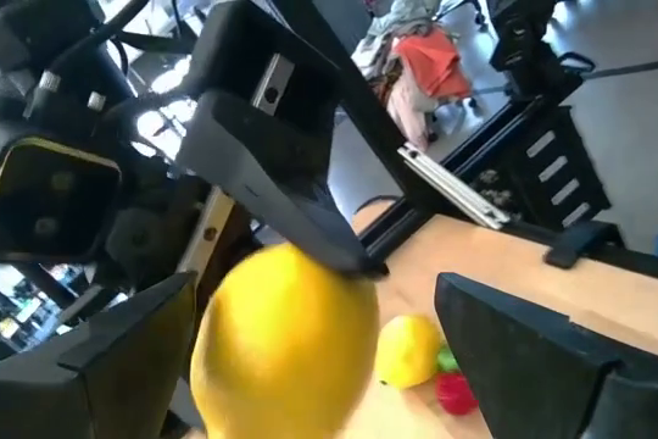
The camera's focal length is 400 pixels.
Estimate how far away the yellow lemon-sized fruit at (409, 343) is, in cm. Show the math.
Real size ≈ 6.0 cm
Opposite edges: (403, 387), (413, 316)
Size in the image = √((413 - 403)² + (387 - 316)²) = 72 px
Depth = focal length × real size / size in the image = 400 × 6.0 / 72 = 33.3 cm
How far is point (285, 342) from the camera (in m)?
0.098
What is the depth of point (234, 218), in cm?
17.5
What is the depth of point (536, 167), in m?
0.538
